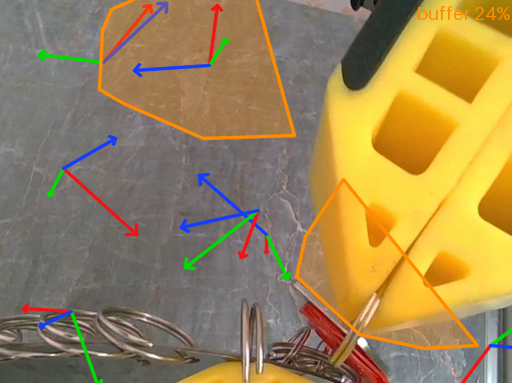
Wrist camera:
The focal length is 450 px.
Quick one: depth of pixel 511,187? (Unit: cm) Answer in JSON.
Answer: {"estimate_cm": 7.1}
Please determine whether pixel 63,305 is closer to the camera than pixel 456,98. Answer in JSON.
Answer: {"estimate": false}
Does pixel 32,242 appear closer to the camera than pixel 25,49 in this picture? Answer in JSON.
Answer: {"estimate": true}
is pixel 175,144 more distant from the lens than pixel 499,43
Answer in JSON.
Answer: {"estimate": true}
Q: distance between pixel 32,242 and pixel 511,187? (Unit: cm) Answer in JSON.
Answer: {"estimate_cm": 32.4}
